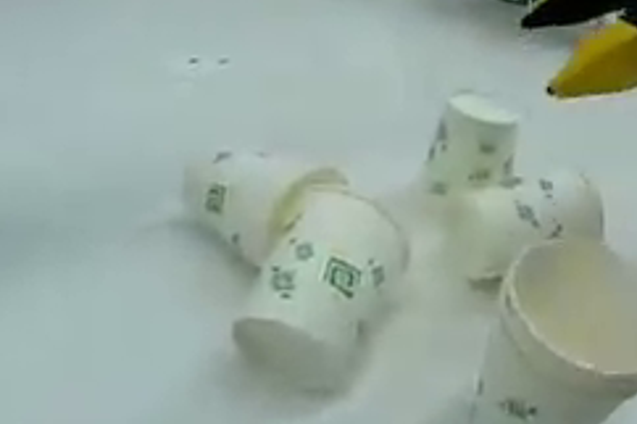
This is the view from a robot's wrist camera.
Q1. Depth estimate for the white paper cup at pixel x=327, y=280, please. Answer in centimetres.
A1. 25.5 cm

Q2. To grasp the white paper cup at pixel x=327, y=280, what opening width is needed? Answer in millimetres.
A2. 58 mm

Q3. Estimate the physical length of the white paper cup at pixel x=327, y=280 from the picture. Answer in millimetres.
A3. 99 mm

